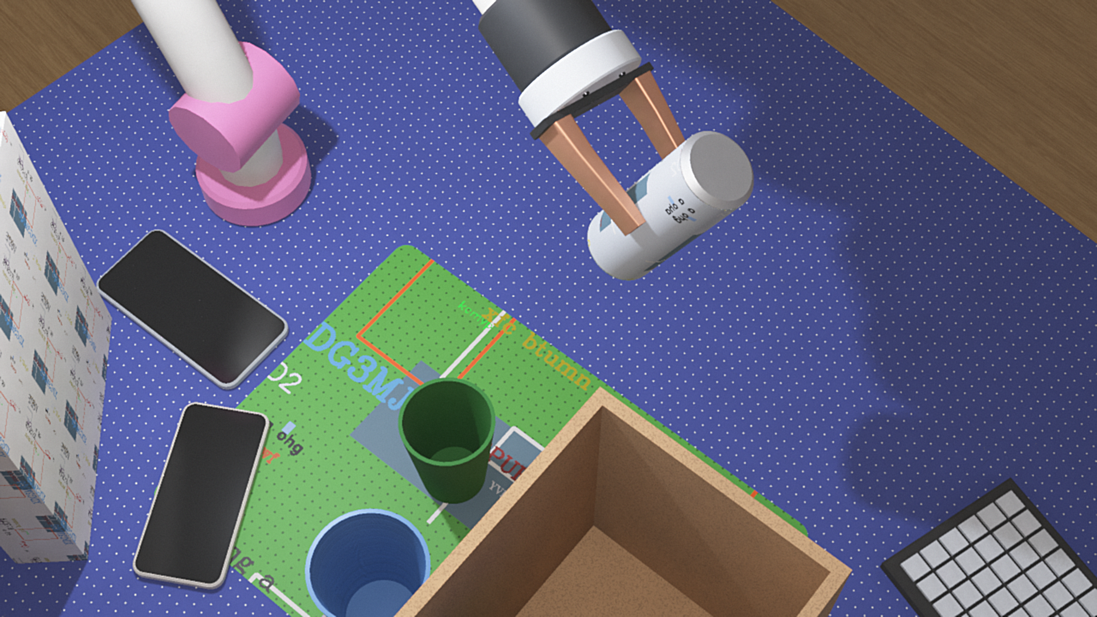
| front-most of point (221, 436), the can located at (674, 205) | The can located at (674, 205) |
| the phone located at (201, 496) depth | 1.2 m |
| depth to the cup located at (448, 435) | 1.2 m |
| the phone located at (201, 496) to the can located at (674, 205) straight line | 0.5 m |
| 3D dist the cup located at (448, 435) to point (111, 306) | 0.3 m |
| point (260, 143) distance to camera | 1.2 m |
